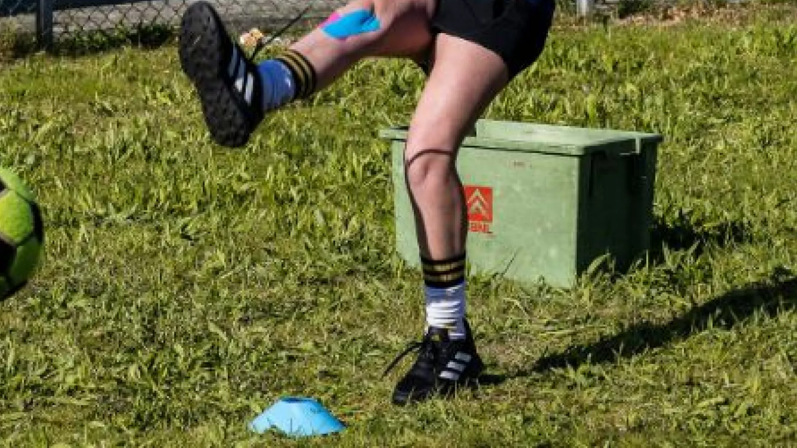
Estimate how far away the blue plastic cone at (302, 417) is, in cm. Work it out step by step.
Edges: (249, 426), (344, 426)
True size ≈ 23.1 cm
Apparent size = 344 − 249 = 95 px
Focal length ≈ 3930 px
Distance = focal length × true size / apparent size = 3930 × 23.1 / 95 = 955.6 cm
